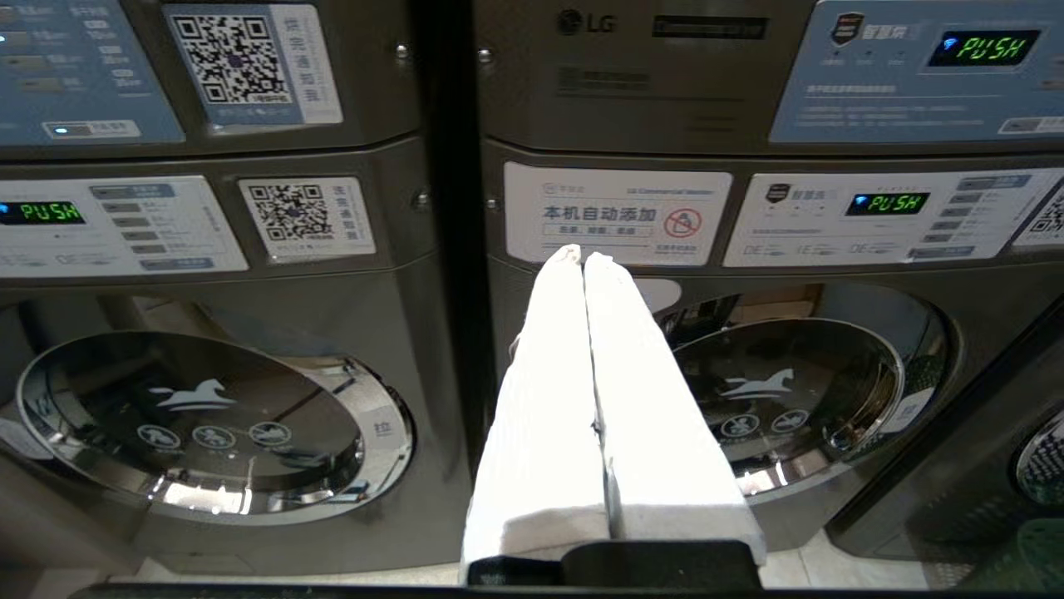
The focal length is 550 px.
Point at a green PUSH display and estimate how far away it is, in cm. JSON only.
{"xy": [886, 204], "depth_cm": 47.9}
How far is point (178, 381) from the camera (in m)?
0.656
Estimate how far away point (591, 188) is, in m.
0.457
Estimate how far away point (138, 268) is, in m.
0.496
